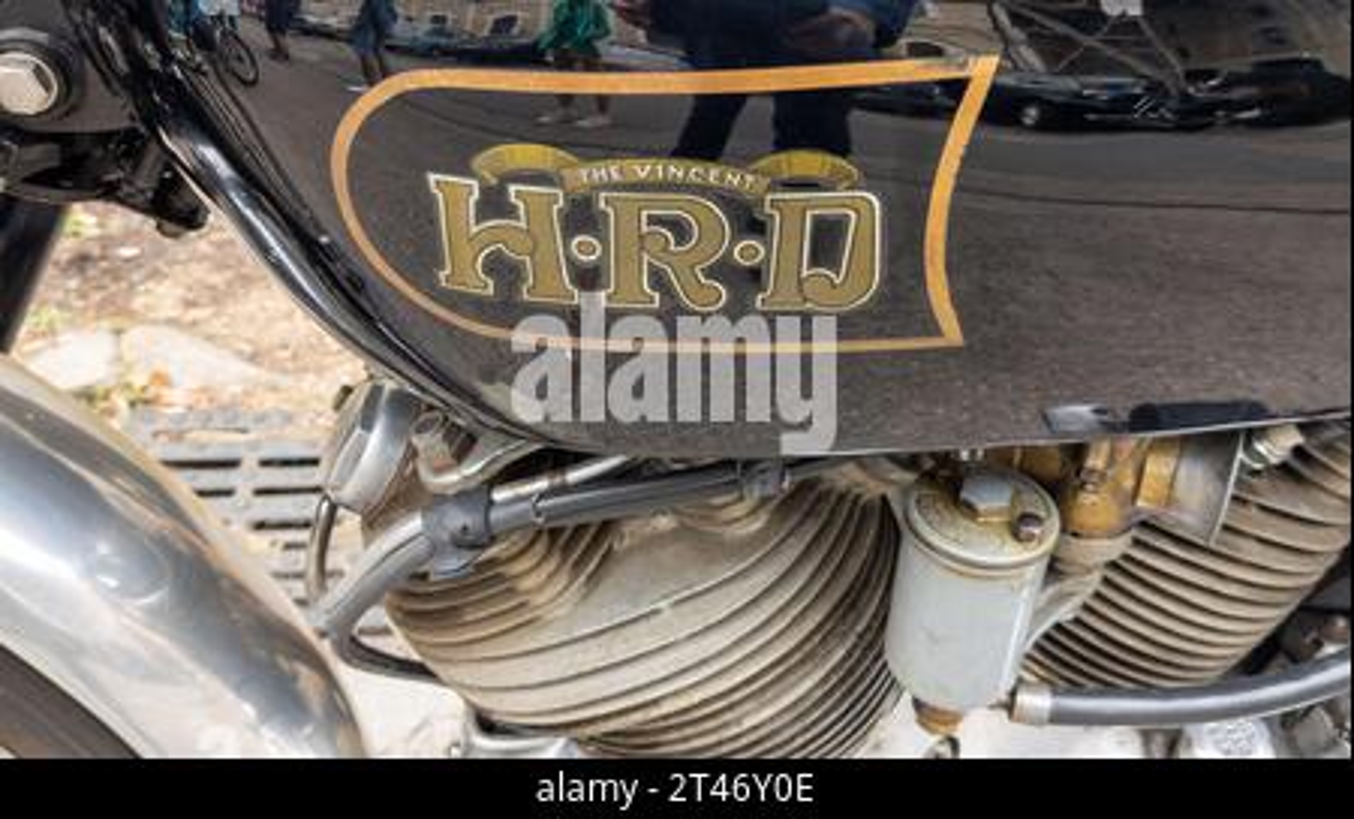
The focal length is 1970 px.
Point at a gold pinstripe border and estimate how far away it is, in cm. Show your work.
Position in the image: (687, 88)
Endpoints: (332, 167), (958, 179)
Apparent size = √((958 - 332)² + (179 - 167)²) = 626 px
Actual size ≈ 16.0 cm
Depth = focal length · actual size / apparent size = 1970 · 16.0 / 626 = 50.4 cm
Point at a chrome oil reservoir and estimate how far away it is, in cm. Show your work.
Position in the image: (967, 585)
Endpoints: (940, 709), (994, 468)
Apparent size = √((994 - 940)² + (709 - 468)²) = 247 px
Actual size ≈ 7.4 cm
Depth = focal length · actual size / apparent size = 1970 · 7.4 / 247 = 59.0 cm
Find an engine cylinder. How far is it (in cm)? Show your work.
Position in the image: (678, 627)
Endpoints: (407, 639), (883, 615)
Apparent size = √((883 - 407)² + (639 - 615)²) = 477 px
Actual size ≈ 15.3 cm
Depth = focal length · actual size / apparent size = 1970 · 15.3 / 477 = 63.2 cm
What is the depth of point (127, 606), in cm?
59.5
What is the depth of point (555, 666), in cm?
63.7
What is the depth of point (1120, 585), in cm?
64.6
